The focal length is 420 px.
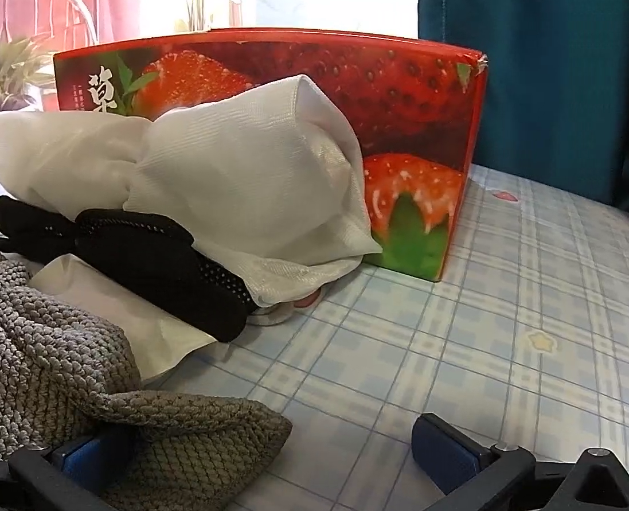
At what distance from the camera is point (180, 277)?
7.09 inches

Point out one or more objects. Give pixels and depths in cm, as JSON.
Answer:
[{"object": "white paper sheet", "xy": [133, 311], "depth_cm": 17.3}]

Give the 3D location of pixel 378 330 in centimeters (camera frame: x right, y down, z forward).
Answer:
(3.2, 3.6, 20.7)

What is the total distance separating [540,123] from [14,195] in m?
0.538

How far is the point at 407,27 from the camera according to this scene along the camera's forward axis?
1811 millimetres

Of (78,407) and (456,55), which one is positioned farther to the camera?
(456,55)

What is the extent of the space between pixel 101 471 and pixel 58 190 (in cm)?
18.0

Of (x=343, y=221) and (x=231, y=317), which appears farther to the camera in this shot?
(x=343, y=221)

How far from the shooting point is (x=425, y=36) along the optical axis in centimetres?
47.0

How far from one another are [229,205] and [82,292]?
79 mm

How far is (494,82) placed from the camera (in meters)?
0.466

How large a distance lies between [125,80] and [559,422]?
32.0 centimetres

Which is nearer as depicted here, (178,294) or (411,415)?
(411,415)

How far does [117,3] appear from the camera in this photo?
637 mm

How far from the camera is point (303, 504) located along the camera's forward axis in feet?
0.415

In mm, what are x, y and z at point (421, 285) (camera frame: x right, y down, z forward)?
(62, 16, 243)

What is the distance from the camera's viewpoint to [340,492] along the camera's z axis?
131 millimetres

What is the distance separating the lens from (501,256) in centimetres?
28.0
